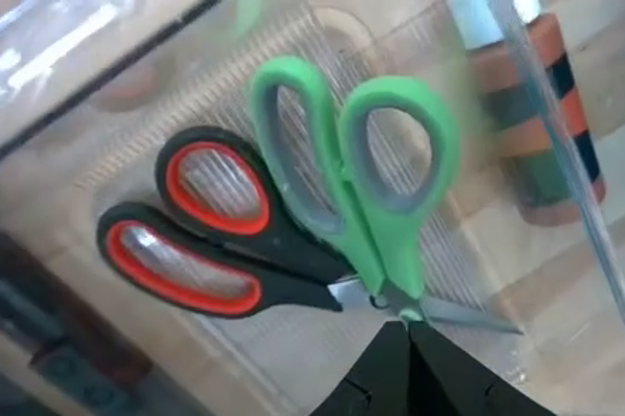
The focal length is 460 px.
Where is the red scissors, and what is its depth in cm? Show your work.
Location: (258, 255)
Edges: (167, 301), (284, 206)
Apparent size = sqrt((284 - 167)**2 + (301 - 206)**2) = 151 px
True size ~ 6.3 cm
Depth = focal length * true size / apparent size = 460 * 6.3 / 151 = 19.2 cm
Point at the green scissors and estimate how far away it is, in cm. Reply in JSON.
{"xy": [371, 231], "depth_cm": 17.7}
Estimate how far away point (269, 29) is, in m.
0.165
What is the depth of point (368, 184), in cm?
16.0
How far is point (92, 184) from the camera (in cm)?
17.9
